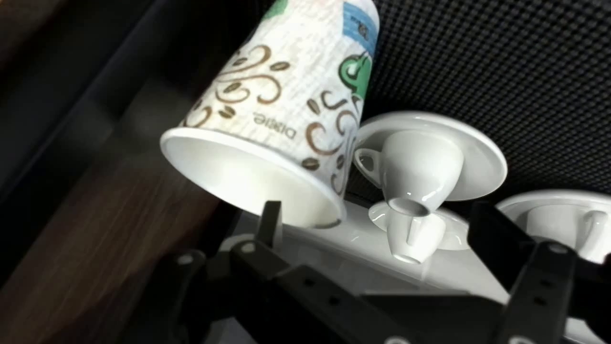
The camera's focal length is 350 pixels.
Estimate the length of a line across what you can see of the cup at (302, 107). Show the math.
Physical span ~ 7.2 cm
Endpoints: (206, 90), (361, 118)
Span in the image = sqrt((361 - 206)**2 + (118 - 90)**2) = 158 px
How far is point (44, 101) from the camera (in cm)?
11.0
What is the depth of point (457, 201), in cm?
34.0
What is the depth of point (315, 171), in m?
0.137
